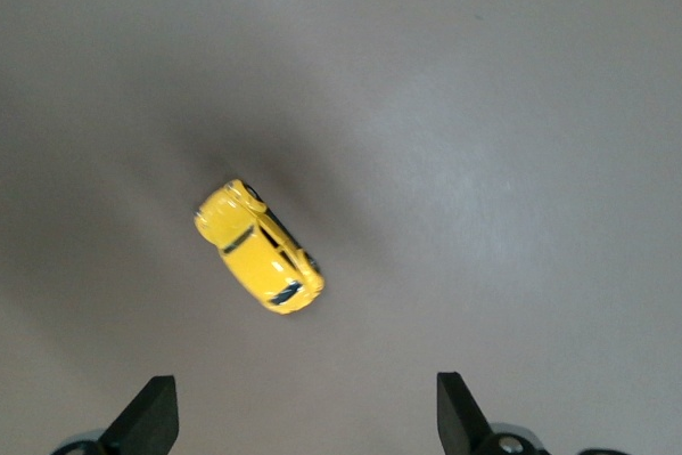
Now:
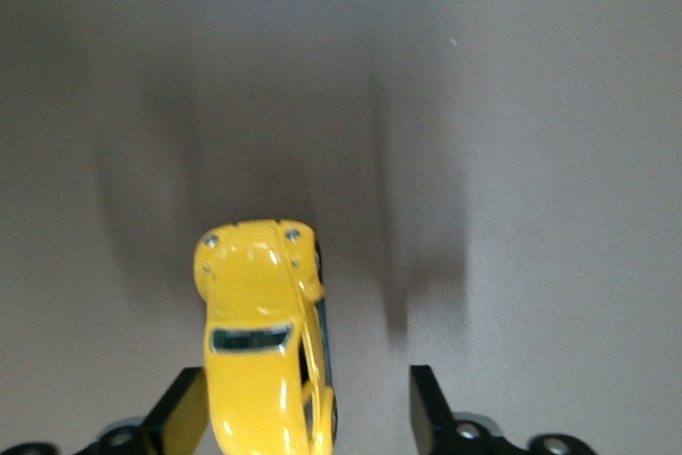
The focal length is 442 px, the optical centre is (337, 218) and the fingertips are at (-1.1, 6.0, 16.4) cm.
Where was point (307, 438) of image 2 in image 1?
[294, 269]
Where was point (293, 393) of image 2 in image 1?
[271, 251]
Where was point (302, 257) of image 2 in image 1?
[240, 192]
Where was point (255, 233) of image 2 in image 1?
[215, 197]
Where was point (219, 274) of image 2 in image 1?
[210, 224]
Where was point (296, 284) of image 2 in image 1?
[244, 205]
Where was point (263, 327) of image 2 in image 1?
[240, 233]
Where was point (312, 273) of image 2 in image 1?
[249, 197]
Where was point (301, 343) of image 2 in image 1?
[262, 229]
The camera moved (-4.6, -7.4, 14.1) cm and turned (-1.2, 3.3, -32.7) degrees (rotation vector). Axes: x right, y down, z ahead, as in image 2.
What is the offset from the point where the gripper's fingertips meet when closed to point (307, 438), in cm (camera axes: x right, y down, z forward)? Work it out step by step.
Match in image 1: (294, 269)
Lens distortion: small
Without the rotation = (294, 269) rotated by (1.2, -3.3, 32.7) degrees = (251, 222)
Shift in y = 222 - 438 = -216 px
Pixels from centre = 222 - 218 = 4 px
Depth = (focal length * move down - pixels from centre * move ahead) / shift = (442 * (-7.4) - 4 * 14.1) / (-216) = (-3270.8 - 56.4) / (-216) = -3327.2 / (-216) = 15.4 cm
Right of the camera = (x - centre x) * depth / focal length = (307 - 337) * 15.4 / 442 = -1.0 cm
Down from the camera = (y - centre y) * depth / focal length = (438 - 218) * 15.4 / 442 = 7.7 cm
From the fingertips = (right, down, depth) - fingertips = (-1.0, 7.7, 15.4) - (-1.1, 6.0, 16.4) = (0.1, 1.7, -1.0) cm
Between the fingers? maybe
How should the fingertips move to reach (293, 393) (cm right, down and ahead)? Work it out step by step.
Match in image 1: (271, 251)
Lens distortion: small
Without the rotation = (271, 251) rotated by (1.2, -3.3, 32.7) degrees = (241, 194)
Shift in y = 194 - 393 = -199 px
Pixels from centre = 194 - 218 = -24 px
Depth = (focal length * move down - pixels from centre * move ahead) / shift = (442 * (-7.4) - (-24) * 14.1) / (-199) = (-3270.8 - (-338.4)) / (-199) = -2932.4 / (-199) = 14.7 cm
Right of the camera = (x - centre x) * depth / focal length = (293 - 337) * 14.7 / 442 = -1.5 cm
Down from the camera = (y - centre y) * depth / focal length = (393 - 218) * 14.7 / 442 = 5.8 cm
From the fingertips = (right, down, depth) - fingertips = (-1.5, 5.8, 14.7) - (-1.1, 6.0, 16.4) = (-0.4, -0.2, -1.7) cm
Between the fingers? yes
